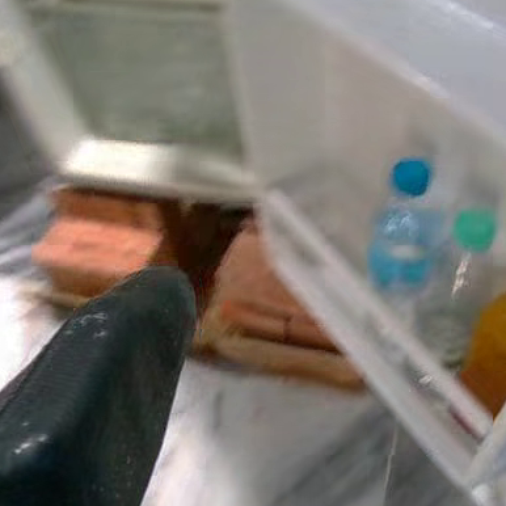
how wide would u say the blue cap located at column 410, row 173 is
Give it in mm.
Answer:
Something like 30 mm.
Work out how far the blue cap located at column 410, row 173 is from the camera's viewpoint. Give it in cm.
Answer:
Its depth is about 39.9 cm.
